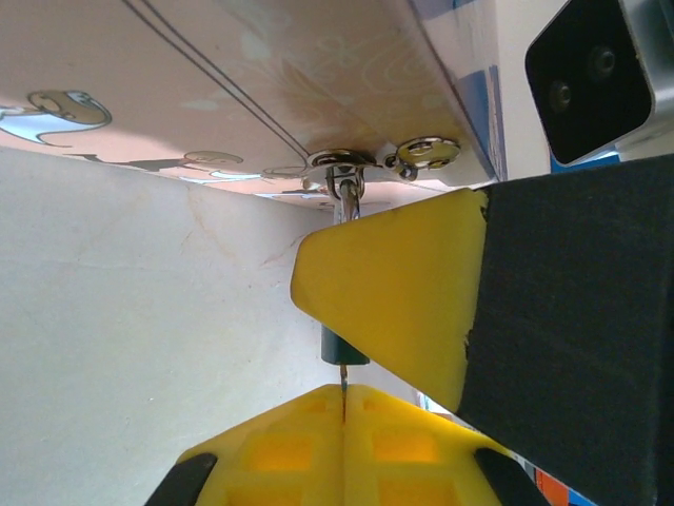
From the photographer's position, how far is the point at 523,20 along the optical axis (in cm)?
60.1

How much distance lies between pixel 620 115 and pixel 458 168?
4.8cm

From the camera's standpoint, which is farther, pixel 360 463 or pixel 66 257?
pixel 66 257

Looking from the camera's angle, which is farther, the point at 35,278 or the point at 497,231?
the point at 35,278

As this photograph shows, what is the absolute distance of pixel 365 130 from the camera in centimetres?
7.7

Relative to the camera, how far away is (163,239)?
0.390 feet

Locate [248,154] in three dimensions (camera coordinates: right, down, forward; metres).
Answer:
(-0.020, -0.022, 0.094)

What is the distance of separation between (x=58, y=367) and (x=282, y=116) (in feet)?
0.244

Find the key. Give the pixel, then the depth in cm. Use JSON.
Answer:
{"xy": [342, 386], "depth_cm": 8.8}

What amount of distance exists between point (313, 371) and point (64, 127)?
150 mm

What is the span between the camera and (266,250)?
0.544 ft

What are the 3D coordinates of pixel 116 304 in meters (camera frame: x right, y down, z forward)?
(-0.056, 0.013, 0.104)

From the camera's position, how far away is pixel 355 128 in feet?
0.249

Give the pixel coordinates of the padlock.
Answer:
(342,346)

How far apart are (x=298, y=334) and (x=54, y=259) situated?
10.9 cm

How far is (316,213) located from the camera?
0.203 m

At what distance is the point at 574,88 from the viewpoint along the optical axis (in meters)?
0.122

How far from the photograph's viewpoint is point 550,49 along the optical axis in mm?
126

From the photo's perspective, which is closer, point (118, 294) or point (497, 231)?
point (497, 231)
